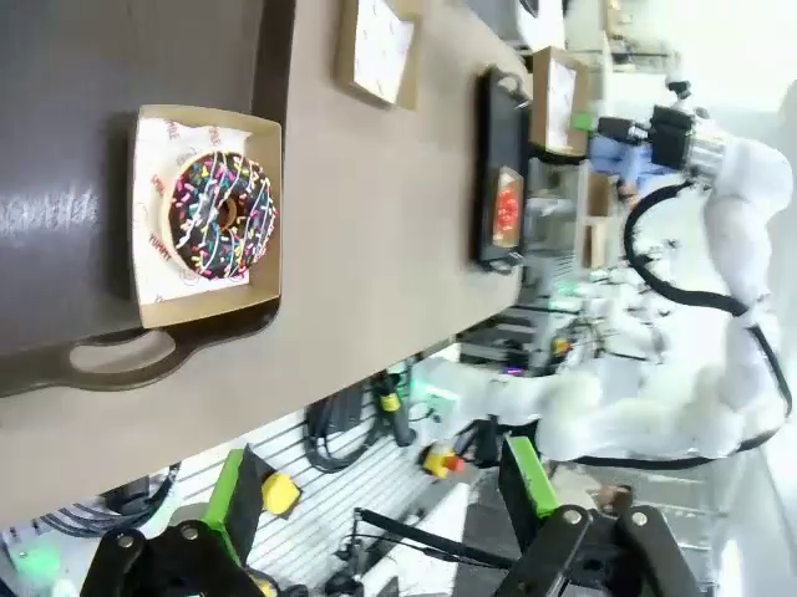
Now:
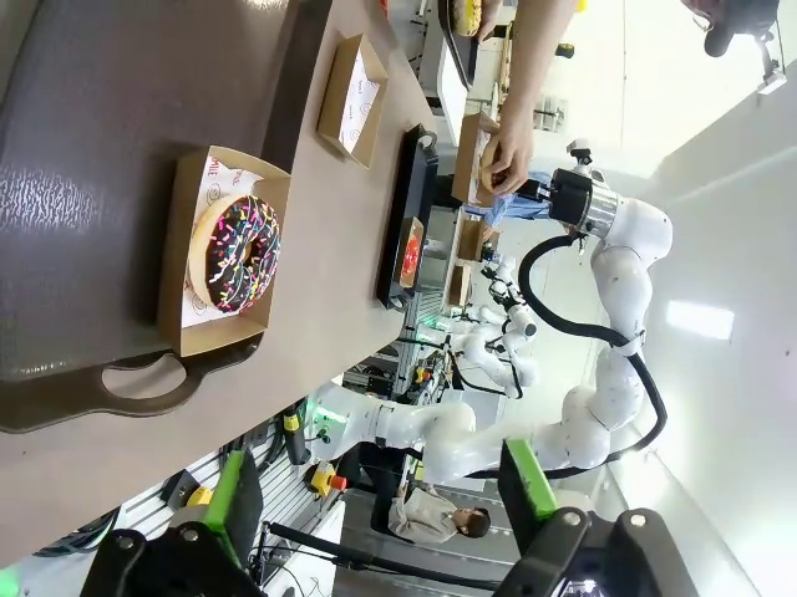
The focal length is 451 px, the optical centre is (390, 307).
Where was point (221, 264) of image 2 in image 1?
[184, 226]
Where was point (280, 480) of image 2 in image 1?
[387, 463]
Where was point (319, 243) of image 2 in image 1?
[370, 201]
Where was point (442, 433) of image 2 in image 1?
[560, 408]
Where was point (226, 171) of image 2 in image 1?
[189, 130]
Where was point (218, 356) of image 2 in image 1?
[219, 328]
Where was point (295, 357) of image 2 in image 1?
[356, 329]
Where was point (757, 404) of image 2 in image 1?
out of view
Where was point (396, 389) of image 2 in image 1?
[533, 363]
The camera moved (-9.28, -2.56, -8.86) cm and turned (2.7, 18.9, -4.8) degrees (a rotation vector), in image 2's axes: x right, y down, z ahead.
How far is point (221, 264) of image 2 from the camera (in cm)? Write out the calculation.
Match in image 1: (184, 226)
Lens distortion: too large to triangulate
Depth ≈ 30.9 cm
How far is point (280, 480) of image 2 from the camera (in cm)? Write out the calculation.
Match in image 1: (387, 463)
Lens distortion: too large to triangulate
Depth ≈ 96.2 cm
